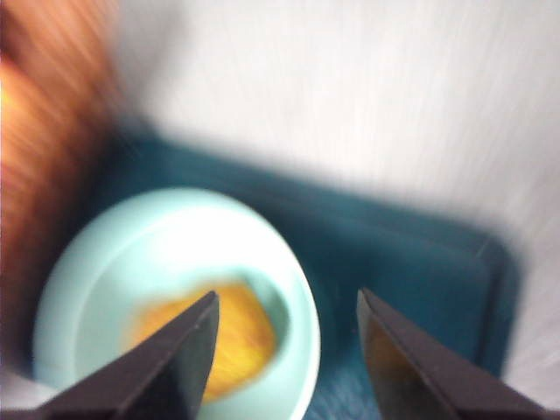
I need to know: is the yellowish fruit @ 232,336 nearer the camera than the dark tray @ 412,263 is? Write 1 for yes and 0 for no.

1

How far away does the bowl @ 104,263 sit from the point where this was shot in inches? Reply in plain English.

The range from the camera to the bowl @ 104,263 is 8.9 in.

Would you say the spot at pixel 254,93 sits under 28 in away from the camera? Write 1 for yes and 0 for no.

1

What's the distance from my viewpoint to the spot at pixel 10,262 in inches? Reply in plain English.

The camera sees the spot at pixel 10,262 at a depth of 8.7 in.

